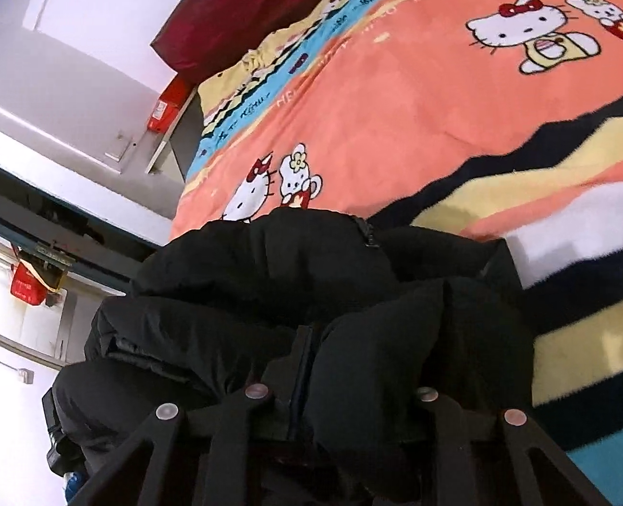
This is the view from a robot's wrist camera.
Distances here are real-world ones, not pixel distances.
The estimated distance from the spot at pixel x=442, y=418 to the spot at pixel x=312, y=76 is 665 mm.
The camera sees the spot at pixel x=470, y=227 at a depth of 198 mm.
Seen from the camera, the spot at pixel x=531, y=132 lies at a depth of 183 mm.
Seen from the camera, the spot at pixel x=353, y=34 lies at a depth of 529 mm.
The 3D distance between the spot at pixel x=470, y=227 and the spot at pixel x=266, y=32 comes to 1274 mm.
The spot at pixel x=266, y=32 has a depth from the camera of 1006 mm.
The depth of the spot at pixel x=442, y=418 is 62 mm.
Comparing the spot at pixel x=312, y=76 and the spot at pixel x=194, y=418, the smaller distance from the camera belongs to the spot at pixel x=194, y=418.
